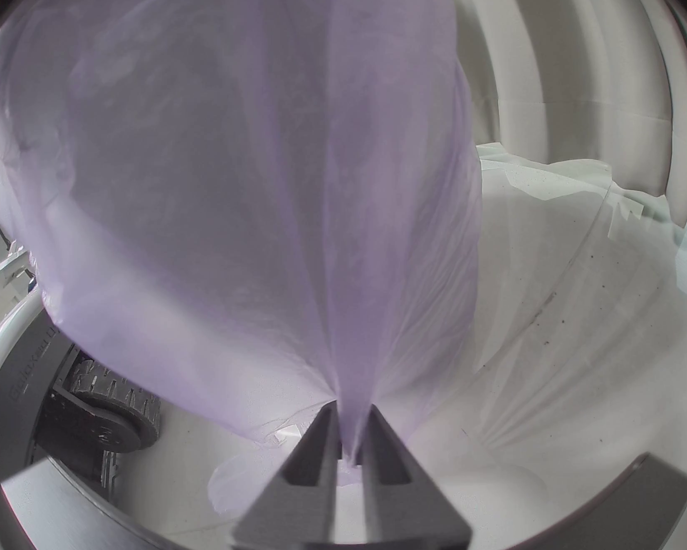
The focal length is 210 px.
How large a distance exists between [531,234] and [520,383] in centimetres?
15.3

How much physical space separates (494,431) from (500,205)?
0.241 meters

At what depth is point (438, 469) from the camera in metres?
0.086

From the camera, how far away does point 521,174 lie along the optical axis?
0.240m

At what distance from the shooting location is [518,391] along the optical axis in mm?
95

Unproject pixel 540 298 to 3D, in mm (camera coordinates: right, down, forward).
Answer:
(151, 15, 127)

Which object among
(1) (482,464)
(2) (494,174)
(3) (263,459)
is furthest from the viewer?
(2) (494,174)

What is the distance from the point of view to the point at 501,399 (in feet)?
0.319

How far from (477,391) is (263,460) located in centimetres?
16.7

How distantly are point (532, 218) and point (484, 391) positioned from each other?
0.195 m

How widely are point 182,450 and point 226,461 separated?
8.2cm

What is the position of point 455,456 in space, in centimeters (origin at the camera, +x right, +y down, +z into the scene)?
(6.4, 10.1, 8.7)

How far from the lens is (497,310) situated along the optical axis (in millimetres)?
140

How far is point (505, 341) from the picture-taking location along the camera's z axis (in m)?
0.121

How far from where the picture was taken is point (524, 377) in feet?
0.325

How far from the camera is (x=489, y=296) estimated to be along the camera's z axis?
0.498ft

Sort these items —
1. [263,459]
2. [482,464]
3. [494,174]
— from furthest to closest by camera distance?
[494,174] → [263,459] → [482,464]

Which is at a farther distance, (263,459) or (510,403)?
(263,459)

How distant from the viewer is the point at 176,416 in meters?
0.195

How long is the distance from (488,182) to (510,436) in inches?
12.34

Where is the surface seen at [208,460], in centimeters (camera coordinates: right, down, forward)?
(-13.1, 17.4, 13.9)

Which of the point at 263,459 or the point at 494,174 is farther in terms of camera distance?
the point at 494,174
